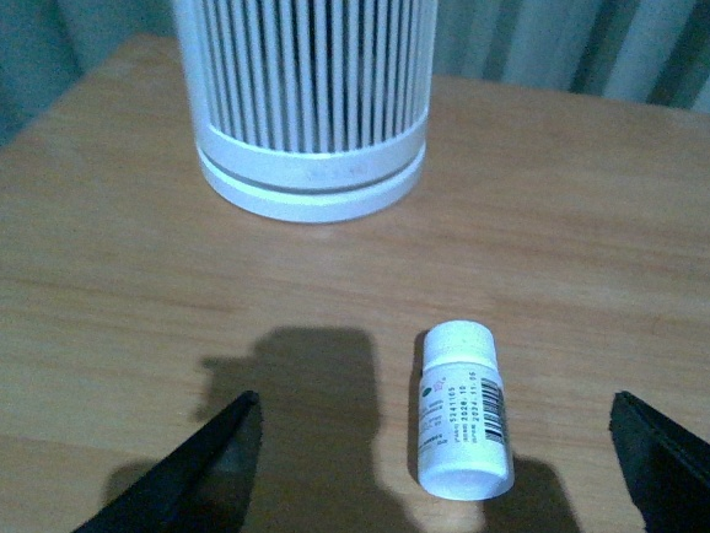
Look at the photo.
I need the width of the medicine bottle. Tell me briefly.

To fit around the medicine bottle, the fingers should spread 2.7cm.

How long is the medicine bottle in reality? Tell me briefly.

Measured end to end, the medicine bottle is approximately 6.1cm.

